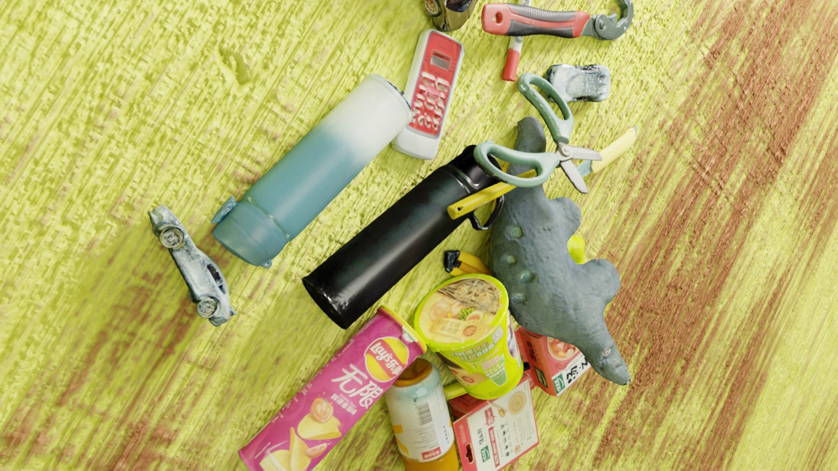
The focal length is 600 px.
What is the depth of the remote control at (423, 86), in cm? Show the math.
Edge pixels: (444, 33), (411, 156)
Physical size across the view ≈ 13.9 cm
Size in the image = √((444 - 411)² + (156 - 33)²) = 127 px
Depth = focal length · physical size / size in the image = 600 · 13.9 / 127 = 65.7 cm
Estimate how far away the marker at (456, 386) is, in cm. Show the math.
Edge pixels: (444, 393), (530, 367)
Physical size across the view ≈ 11.4 cm
Size in the image = √((530 - 444)² + (393 - 367)²) = 90 px
Depth = focal length · physical size / size in the image = 600 · 11.4 / 90 = 76.0 cm
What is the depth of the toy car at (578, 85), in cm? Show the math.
Edge pixels: (544, 78), (610, 78)
Physical size across the view ≈ 8.4 cm
Size in the image = 610 - 544 = 66 px
Depth = focal length · physical size / size in the image = 600 · 8.4 / 66 = 76.4 cm
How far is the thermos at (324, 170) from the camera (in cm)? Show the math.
Edge pixels: (393, 85), (230, 252)
Physical size across the view ≈ 22.3 cm
Size in the image = √((393 - 230)² + (252 - 85)²) = 233 px
Depth = focal length · physical size / size in the image = 600 · 22.3 / 233 = 57.4 cm
